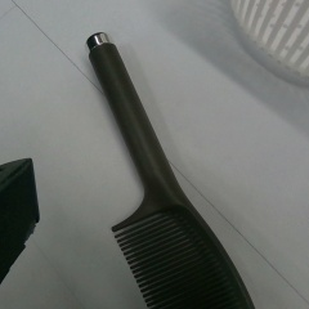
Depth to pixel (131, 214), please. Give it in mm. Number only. 159
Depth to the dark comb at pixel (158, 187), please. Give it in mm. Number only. 156
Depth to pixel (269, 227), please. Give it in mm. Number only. 157
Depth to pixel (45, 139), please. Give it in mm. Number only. 180
